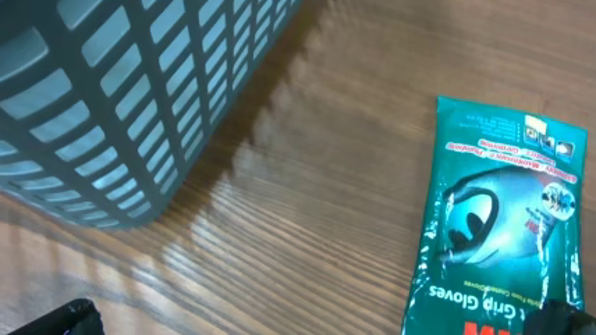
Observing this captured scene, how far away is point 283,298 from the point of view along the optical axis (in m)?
0.350

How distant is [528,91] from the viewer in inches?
17.38

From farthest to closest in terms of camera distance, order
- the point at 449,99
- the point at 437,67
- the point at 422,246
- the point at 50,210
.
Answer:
the point at 437,67 > the point at 449,99 > the point at 422,246 > the point at 50,210

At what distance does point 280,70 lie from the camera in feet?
1.463

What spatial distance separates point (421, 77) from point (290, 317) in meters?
0.262

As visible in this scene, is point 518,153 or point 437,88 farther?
point 437,88

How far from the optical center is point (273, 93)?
0.433m

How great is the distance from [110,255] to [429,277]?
25.0 cm

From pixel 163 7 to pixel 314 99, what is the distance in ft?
0.766

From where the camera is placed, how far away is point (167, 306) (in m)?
0.347

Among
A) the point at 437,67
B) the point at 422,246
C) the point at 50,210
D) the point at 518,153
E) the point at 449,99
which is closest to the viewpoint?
the point at 50,210

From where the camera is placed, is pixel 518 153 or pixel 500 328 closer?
pixel 500 328

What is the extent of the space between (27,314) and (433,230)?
31.6 centimetres

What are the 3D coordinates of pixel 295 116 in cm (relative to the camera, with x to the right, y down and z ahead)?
(-0.1, -4.8, 42.2)

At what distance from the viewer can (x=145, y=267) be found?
0.360 meters

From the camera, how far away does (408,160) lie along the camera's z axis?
40.3 cm

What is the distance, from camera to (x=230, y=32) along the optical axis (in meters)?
0.301

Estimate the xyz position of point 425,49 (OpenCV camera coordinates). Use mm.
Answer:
(133, -123, 462)

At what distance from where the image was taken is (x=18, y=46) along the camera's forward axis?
0.148m

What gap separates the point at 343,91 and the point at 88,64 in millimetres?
287

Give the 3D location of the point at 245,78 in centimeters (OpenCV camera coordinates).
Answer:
(-4.5, -7.7, 39.4)

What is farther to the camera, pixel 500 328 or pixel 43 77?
pixel 500 328

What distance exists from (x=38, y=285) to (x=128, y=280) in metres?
0.067
